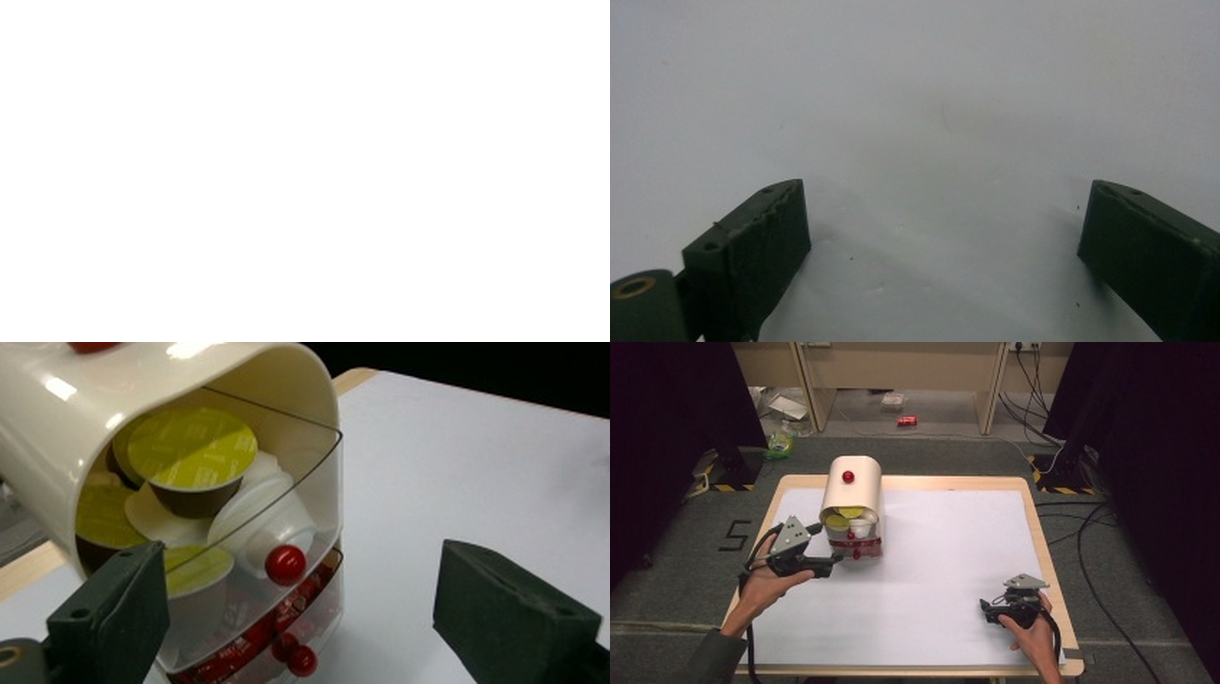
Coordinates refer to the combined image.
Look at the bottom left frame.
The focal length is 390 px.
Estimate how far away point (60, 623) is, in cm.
6.4
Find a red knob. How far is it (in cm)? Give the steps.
Location: (283, 564)
Edge pixels: (271, 580), (300, 550)
Apparent size = sqrt((300 - 271)**2 + (580 - 550)**2) = 42 px
Real size ~ 1.7 cm
Distance from the camera = focal length * real size / apparent size = 390 * 1.7 / 42 = 15.8 cm
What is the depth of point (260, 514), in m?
0.16
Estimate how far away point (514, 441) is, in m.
0.43
